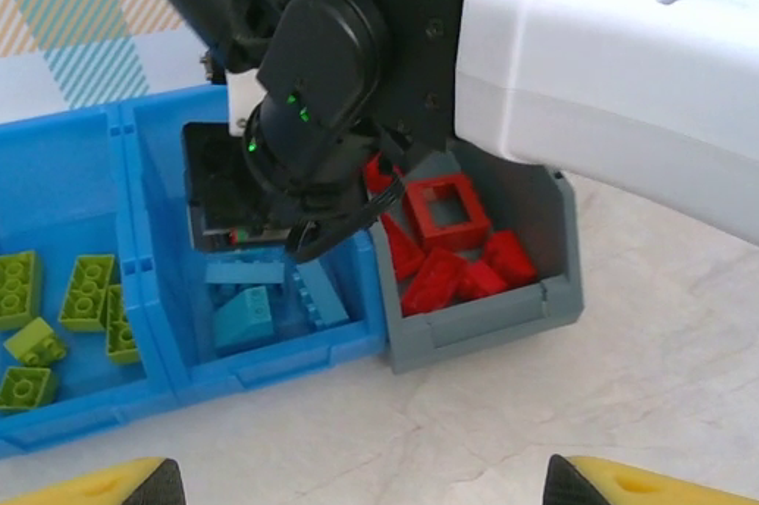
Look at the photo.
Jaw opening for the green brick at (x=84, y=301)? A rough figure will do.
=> About 0.03 m
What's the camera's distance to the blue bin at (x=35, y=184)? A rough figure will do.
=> About 0.49 m
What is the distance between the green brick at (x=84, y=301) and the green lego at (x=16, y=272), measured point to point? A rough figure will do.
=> About 0.07 m
